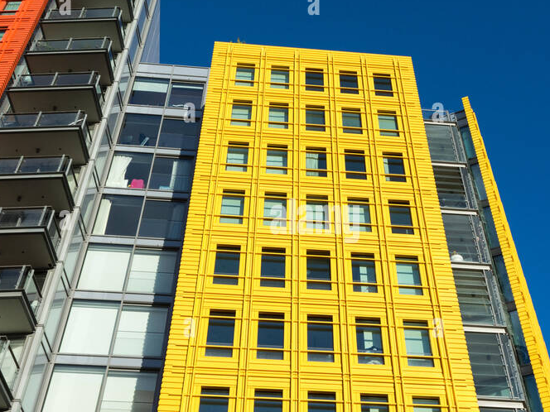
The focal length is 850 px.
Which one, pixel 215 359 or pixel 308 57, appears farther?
pixel 308 57

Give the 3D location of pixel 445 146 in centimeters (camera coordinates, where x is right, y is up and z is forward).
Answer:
(764, 269, 3818)

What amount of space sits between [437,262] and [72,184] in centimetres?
1425

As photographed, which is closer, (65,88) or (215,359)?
(215,359)

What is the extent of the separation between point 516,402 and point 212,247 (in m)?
11.1

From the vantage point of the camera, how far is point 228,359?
80.0 ft

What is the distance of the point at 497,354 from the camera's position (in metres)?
28.5

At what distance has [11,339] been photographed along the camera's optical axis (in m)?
27.1

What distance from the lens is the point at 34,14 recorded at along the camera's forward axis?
42.9m

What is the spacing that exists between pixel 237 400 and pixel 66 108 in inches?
718

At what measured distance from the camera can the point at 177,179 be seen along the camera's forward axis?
35741 mm

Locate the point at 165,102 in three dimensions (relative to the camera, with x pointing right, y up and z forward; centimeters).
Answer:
(-512, 485, 4070)

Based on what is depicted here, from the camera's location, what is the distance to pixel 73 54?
1534 inches

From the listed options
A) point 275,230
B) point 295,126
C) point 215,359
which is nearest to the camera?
point 215,359

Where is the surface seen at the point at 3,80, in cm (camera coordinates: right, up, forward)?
(-1159, 534, 3756)

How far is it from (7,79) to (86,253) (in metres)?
10.1

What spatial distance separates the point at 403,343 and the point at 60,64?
2225cm

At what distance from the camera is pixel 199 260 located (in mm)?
27478

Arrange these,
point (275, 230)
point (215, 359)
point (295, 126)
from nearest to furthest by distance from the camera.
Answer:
1. point (215, 359)
2. point (275, 230)
3. point (295, 126)

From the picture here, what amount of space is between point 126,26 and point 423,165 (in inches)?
745

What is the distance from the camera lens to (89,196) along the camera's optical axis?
3394cm

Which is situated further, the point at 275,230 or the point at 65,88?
the point at 65,88

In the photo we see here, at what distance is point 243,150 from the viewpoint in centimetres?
3285
